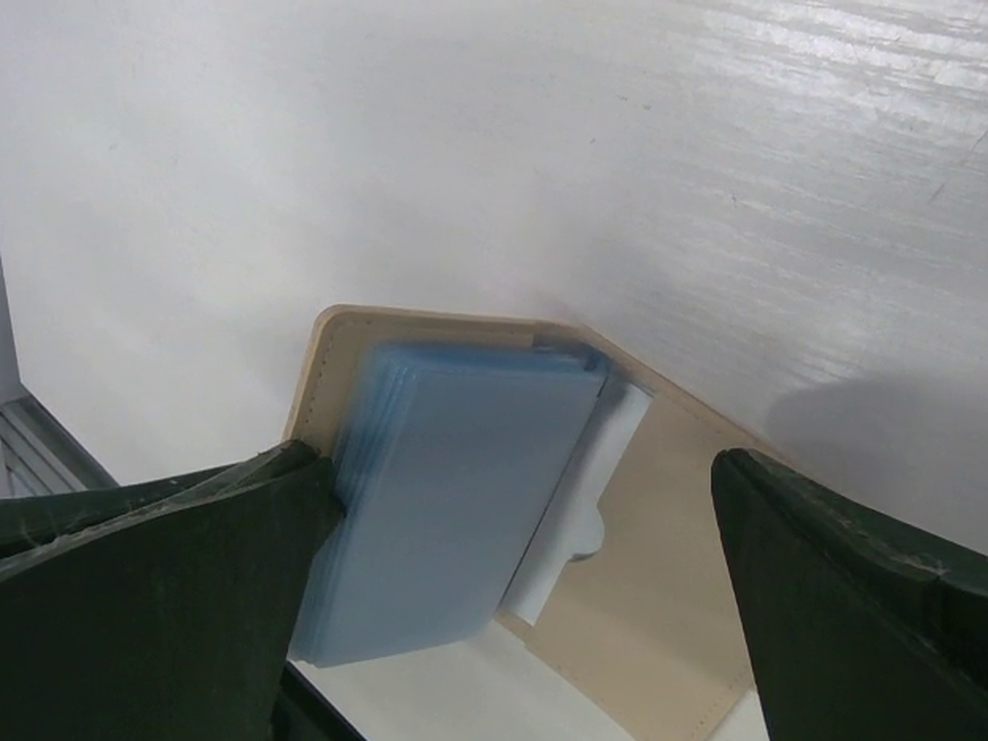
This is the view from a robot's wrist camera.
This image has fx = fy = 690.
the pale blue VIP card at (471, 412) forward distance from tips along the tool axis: 13mm
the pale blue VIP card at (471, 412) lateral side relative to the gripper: left
